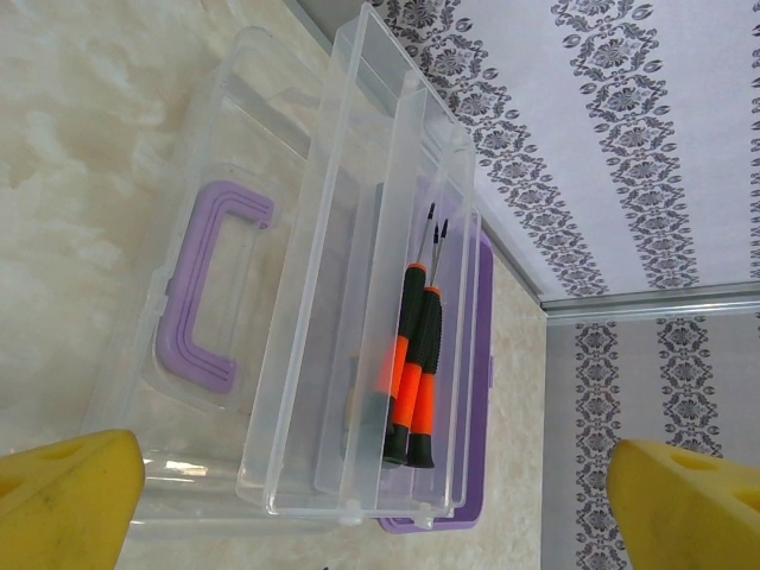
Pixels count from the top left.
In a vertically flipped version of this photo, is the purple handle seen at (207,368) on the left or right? Left.
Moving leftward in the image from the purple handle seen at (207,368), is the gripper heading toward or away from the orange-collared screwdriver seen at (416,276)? Away from.
